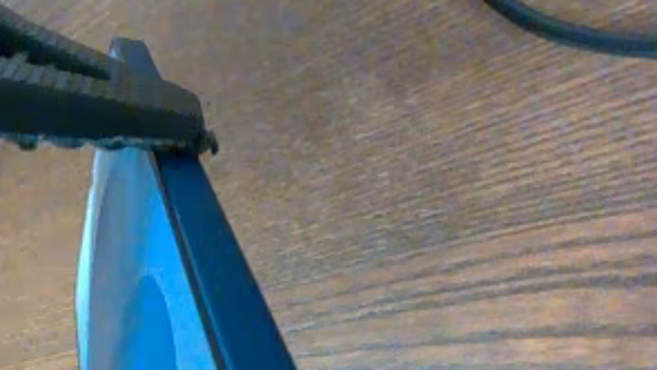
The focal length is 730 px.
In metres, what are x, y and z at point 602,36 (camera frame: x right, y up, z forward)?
(0.060, 0.033, 0.184)

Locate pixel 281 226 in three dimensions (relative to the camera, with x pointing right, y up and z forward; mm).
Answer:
(-16, -14, 241)

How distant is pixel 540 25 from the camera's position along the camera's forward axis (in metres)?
0.193

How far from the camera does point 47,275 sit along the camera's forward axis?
331mm

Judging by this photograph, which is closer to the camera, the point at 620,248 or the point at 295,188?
the point at 620,248

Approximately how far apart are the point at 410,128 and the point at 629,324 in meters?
0.075

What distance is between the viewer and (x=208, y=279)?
0.084 metres

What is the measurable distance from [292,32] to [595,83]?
9.5 cm

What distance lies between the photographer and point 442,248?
0.207 m

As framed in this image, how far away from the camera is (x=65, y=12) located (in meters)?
0.323

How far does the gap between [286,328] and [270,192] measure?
0.046m

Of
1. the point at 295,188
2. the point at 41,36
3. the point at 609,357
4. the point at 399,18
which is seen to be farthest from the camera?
the point at 295,188

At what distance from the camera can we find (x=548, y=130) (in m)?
0.192

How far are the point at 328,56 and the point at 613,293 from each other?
10.5cm

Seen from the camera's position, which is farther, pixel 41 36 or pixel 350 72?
pixel 350 72

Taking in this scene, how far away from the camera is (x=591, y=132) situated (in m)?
0.186

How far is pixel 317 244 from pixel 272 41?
69 millimetres

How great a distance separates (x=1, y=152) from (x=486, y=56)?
0.871 feet

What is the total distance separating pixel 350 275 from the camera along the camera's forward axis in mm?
224

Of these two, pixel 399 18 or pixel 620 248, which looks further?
pixel 399 18

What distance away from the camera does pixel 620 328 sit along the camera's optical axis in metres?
0.179

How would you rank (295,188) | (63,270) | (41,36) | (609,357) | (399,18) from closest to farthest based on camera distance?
(41,36) → (609,357) → (399,18) → (295,188) → (63,270)

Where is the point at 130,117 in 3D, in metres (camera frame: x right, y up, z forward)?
(-0.028, 0.010, 0.102)
